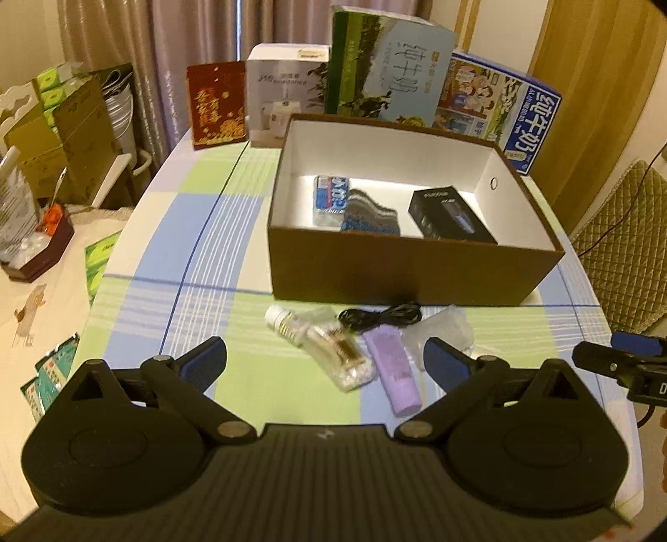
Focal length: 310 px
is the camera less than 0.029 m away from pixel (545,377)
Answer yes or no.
No.
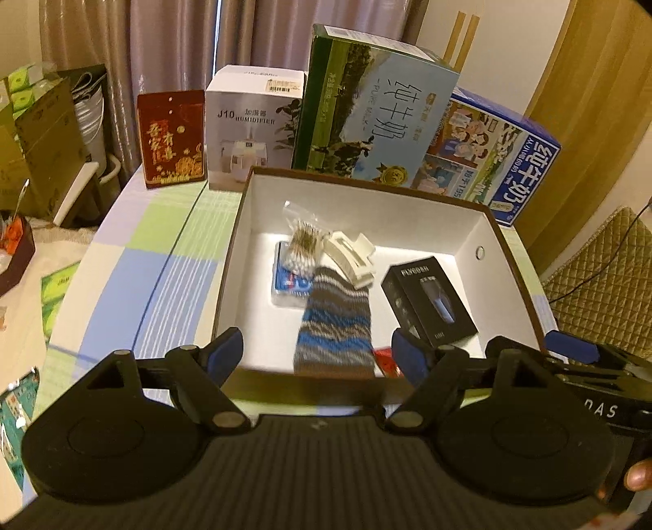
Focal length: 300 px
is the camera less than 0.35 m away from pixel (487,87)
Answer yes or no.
No.
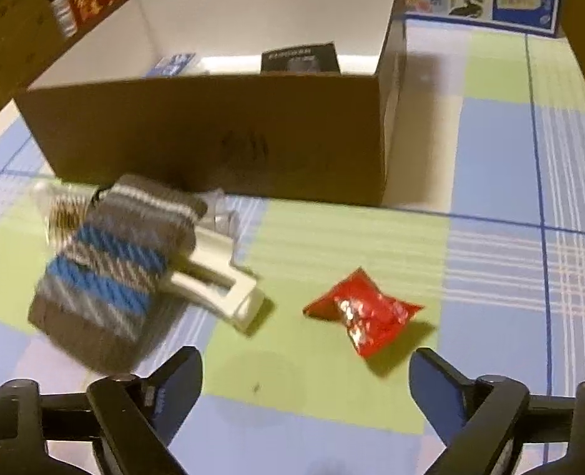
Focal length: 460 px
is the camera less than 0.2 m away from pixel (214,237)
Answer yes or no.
No.
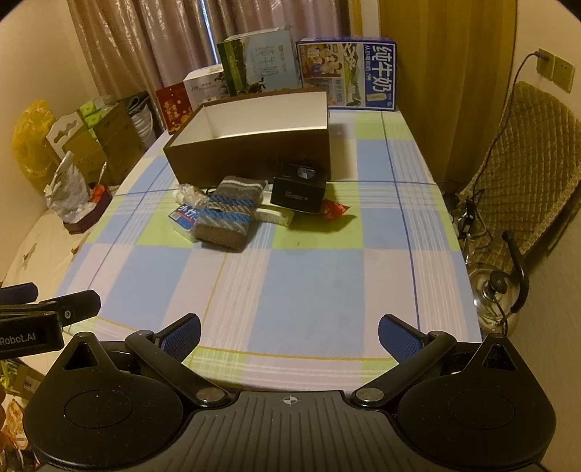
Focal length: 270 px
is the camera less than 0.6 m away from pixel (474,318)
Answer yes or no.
Yes.
